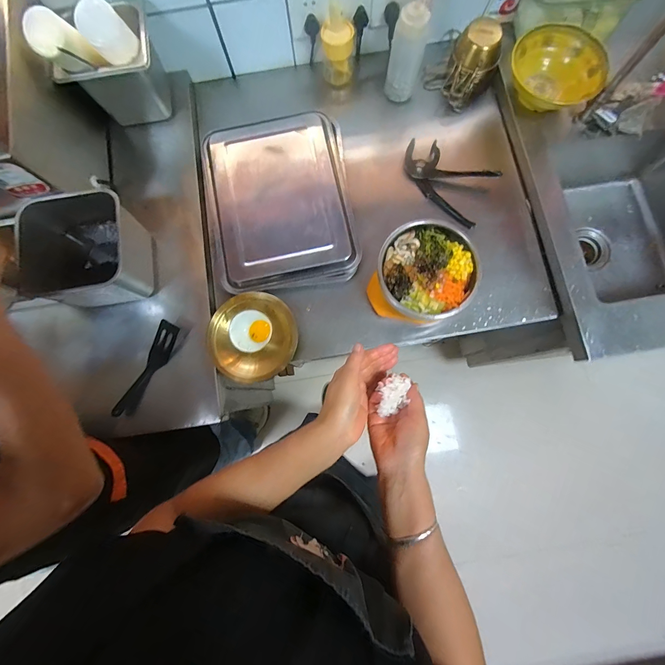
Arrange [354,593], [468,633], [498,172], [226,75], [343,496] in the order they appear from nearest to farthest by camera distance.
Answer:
[354,593] → [468,633] → [343,496] → [498,172] → [226,75]

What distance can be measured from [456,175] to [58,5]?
2.676ft

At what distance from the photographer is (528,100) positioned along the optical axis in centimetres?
68.1

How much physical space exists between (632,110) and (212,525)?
39.19 inches

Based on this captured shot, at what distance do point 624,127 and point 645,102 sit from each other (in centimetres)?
4.5

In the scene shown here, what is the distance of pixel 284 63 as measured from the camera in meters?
0.766

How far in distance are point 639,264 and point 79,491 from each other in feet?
3.896

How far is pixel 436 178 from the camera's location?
0.705 m

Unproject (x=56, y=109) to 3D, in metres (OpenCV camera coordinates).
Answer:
(-0.482, -0.389, 0.567)

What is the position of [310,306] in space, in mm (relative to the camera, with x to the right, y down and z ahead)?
(-46, -55, 679)

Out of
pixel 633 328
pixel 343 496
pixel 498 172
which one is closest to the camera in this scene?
pixel 343 496

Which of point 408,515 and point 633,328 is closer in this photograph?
point 408,515

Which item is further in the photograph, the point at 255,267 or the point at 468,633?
the point at 255,267

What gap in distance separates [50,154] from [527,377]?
5.249ft

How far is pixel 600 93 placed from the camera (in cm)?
63.7

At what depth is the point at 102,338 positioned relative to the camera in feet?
2.180

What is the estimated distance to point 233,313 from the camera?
65.7 centimetres

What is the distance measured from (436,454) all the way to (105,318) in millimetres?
1244

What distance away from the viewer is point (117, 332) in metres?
0.672

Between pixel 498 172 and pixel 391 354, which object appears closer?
pixel 391 354

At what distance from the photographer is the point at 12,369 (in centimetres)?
30.9

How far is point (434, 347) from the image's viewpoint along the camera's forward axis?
1.352 m

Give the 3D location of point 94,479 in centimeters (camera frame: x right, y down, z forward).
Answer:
(-23.6, 14.6, 32.2)
